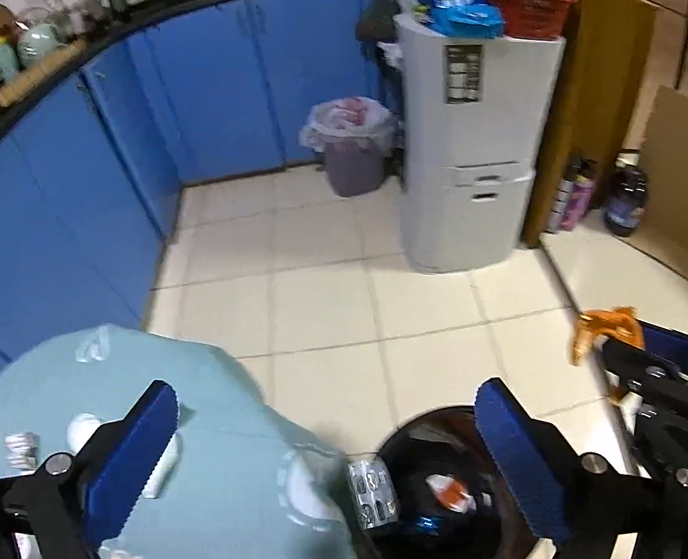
Operator: Is point 95,160 or is the silver blister pack at 373,495 the farther one from the camera?
A) the silver blister pack at 373,495
B) point 95,160
Robot: B)
Operator: How far is point 167,466 from where the picture was taken?
A) 10 inches
B) 20 inches
C) 42 inches
Robot: A)
Operator: Say the depth of point 186,13.
A) 109 inches
B) 64 inches
C) 38 inches
D) 23 inches
Robot: C)
Operator: Tell me the distance between the camera and point 242,133.
A) 195 inches
B) 54 inches
C) 103 inches
Robot: B)
Operator: Camera distance of point 469,510?
A) 20 inches
B) 13 inches
Robot: A)
Operator: 30 inches — is point 148,313 closer than that to the camera?
A) No
B) Yes
Robot: A)
